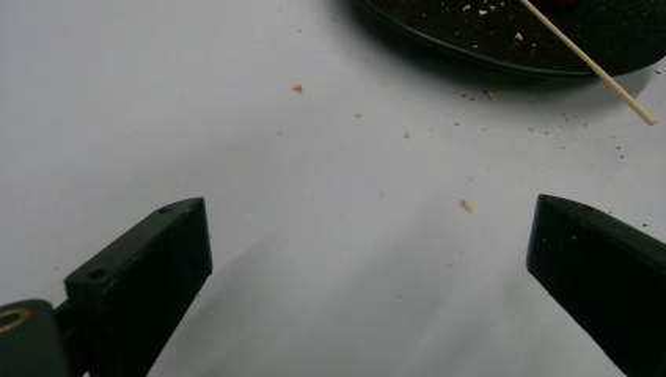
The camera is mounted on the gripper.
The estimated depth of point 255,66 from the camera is 17 cm.
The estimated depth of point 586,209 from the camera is 8 cm.
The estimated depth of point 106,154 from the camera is 13 cm.
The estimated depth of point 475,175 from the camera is 14 cm.
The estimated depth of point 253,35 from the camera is 18 cm.
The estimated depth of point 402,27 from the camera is 16 cm.
